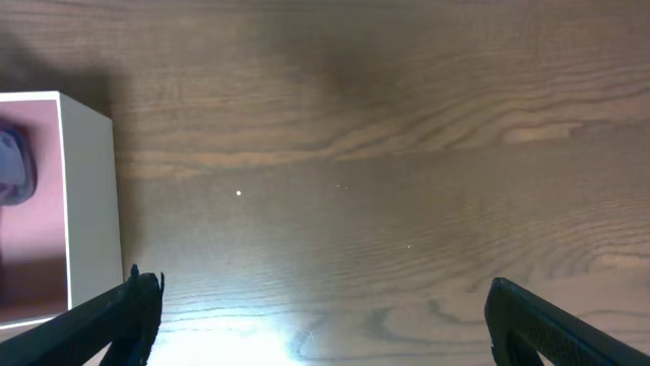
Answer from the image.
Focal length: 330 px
Guess how far the surface at [522, 273] is from the lens. Answer: The depth is 415mm.
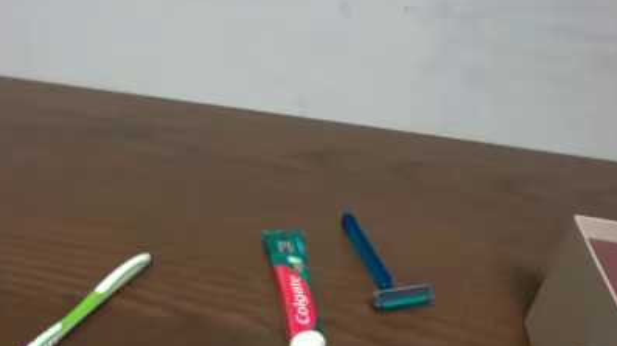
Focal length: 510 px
Guess how far the surface at [117, 17] is from the lens. Answer: The depth is 594mm.
